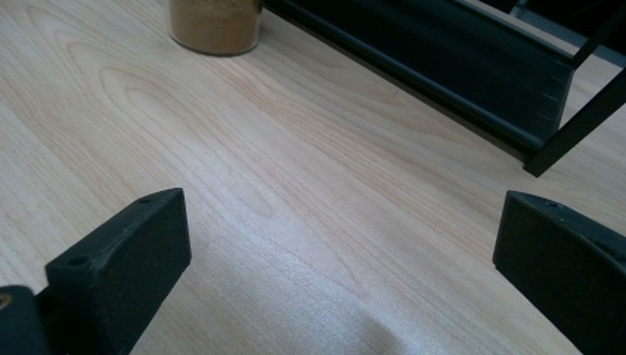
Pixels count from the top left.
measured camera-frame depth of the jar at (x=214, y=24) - 132 millimetres.
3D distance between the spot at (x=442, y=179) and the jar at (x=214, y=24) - 111 millimetres.
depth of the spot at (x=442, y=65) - 165 millimetres.
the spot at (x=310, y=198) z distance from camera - 103 millimetres.
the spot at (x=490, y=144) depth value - 146 millimetres.
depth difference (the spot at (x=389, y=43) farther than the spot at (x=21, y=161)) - 80 millimetres.
